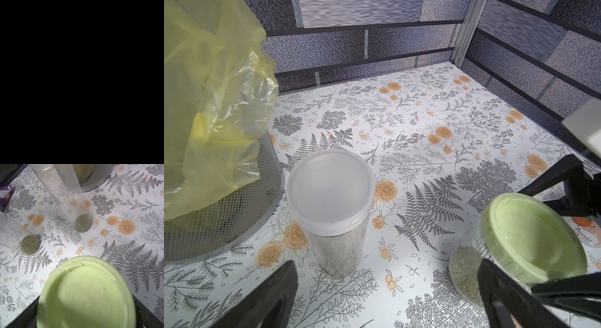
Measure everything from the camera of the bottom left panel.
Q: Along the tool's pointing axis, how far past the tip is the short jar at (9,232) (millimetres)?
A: Looks like 132 millimetres.
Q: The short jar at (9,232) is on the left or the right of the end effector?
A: Going by the photo, left.
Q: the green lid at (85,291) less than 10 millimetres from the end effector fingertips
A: Nope
